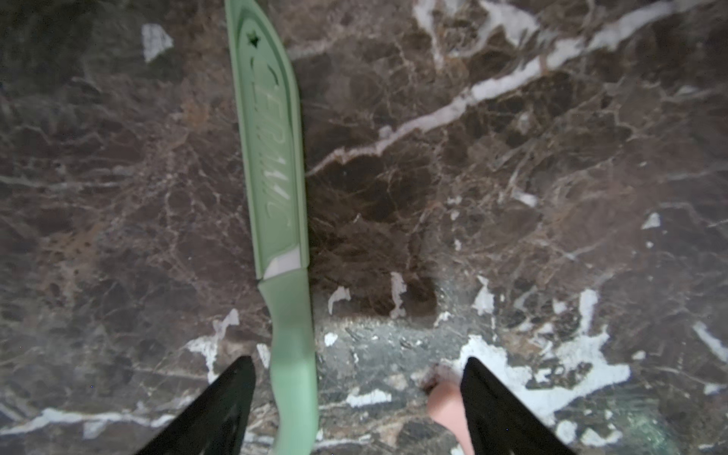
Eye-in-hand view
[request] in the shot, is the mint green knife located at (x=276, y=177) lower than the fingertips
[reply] no
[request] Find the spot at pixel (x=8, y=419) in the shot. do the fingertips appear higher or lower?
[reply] higher
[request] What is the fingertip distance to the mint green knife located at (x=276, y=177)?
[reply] 7.2 cm
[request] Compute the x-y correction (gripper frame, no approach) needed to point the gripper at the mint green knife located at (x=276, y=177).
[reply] 2.7 cm to the left and 6.3 cm up
